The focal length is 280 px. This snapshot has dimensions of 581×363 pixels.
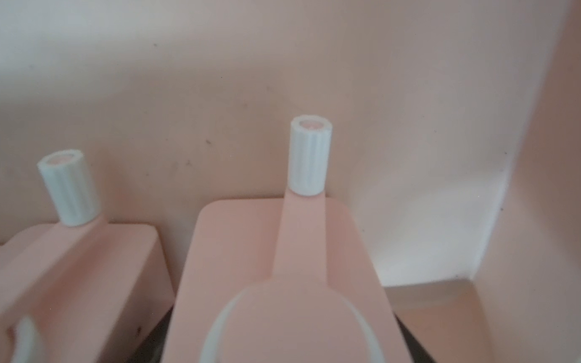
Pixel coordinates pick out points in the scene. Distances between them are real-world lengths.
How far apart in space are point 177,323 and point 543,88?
129mm

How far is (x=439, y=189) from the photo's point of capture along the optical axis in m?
0.12

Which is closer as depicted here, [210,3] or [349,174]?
[210,3]

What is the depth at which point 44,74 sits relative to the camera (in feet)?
0.27

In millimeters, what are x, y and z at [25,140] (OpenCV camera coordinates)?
(-90, -13, 92)

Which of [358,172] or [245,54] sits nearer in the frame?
[245,54]

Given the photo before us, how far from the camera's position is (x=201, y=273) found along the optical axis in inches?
3.18

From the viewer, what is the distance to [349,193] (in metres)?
0.11

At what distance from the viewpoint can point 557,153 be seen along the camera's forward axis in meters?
0.10

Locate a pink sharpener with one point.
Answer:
(286, 276)

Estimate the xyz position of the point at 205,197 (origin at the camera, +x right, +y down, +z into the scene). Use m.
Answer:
(-0.033, 0.005, 0.109)

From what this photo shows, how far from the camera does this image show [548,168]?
3.91 inches

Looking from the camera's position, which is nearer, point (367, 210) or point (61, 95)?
point (61, 95)

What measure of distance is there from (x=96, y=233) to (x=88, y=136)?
1.21 inches

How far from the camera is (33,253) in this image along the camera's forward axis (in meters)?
0.08

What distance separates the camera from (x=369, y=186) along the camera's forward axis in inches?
4.39

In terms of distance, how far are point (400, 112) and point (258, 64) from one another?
5.1 centimetres

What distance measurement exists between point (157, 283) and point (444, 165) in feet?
0.38
